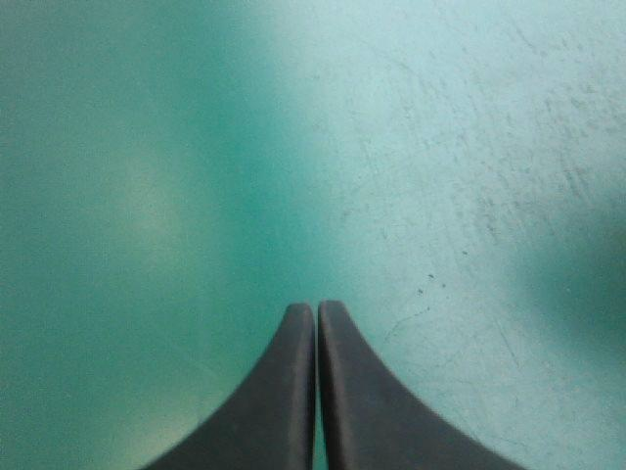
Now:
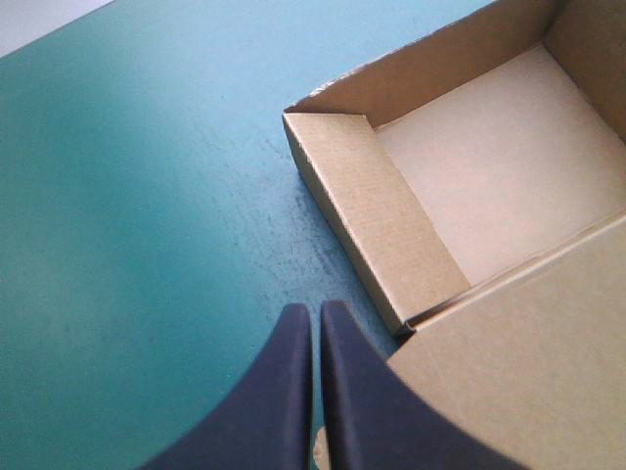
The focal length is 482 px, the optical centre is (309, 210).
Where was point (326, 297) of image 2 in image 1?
[569, 220]
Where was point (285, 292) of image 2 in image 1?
[515, 203]
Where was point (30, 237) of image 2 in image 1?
[234, 84]
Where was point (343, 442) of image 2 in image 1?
on the gripper
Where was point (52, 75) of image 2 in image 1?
out of view
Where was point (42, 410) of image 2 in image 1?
[217, 257]
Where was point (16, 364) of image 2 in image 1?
[198, 205]
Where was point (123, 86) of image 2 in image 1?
out of view
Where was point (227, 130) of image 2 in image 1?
[472, 12]
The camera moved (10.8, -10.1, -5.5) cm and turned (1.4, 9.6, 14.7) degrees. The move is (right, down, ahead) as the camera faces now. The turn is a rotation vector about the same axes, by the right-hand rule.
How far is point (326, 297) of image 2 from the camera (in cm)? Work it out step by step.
Same point in image 1: (569, 220)
Lens distortion: small
Without the rotation = (569, 220) rotated by (-1.4, -9.6, -14.7) degrees = (469, 179)
Disparity in x = 469 − 326 = 143 px
Pixels from centre = 469 − 309 = 160 px
Depth = (focal length × move right − pixels from centre × move ahead) / disparity = (482 × 10.8 − 160 × (-5.5)) / 143 = (5205.6 − (-880)) / 143 = 6085.6 / 143 = 42.6 cm
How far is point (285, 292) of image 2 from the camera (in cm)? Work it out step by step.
Same point in image 1: (515, 203)
Lens distortion: small
Without the rotation = (515, 203) rotated by (-1.4, -9.6, -14.7) degrees = (419, 175)
Disparity in x = 419 − 285 = 134 px
Pixels from centre = 419 − 309 = 110 px
Depth = (focal length × move right − pixels from centre × move ahead) / disparity = (482 × 10.8 − 110 × (-5.5)) / 134 = (5205.6 − (-605)) / 134 = 5810.6 / 134 = 43.4 cm
